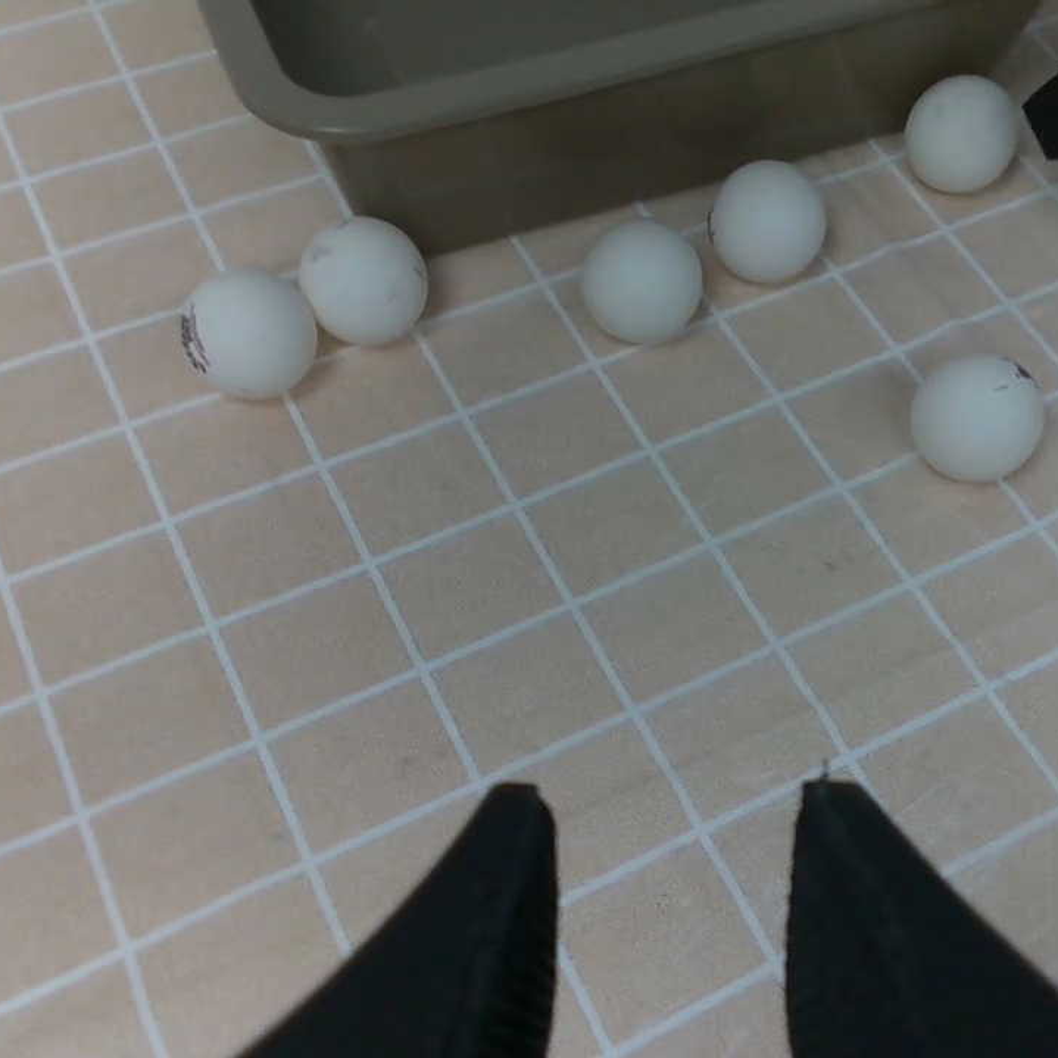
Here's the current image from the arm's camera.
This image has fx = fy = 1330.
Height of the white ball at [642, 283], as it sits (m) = 0.037
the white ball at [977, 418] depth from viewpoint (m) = 0.396
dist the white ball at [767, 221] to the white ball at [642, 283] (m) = 0.050
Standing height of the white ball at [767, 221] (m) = 0.037
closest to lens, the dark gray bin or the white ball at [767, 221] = dark gray bin
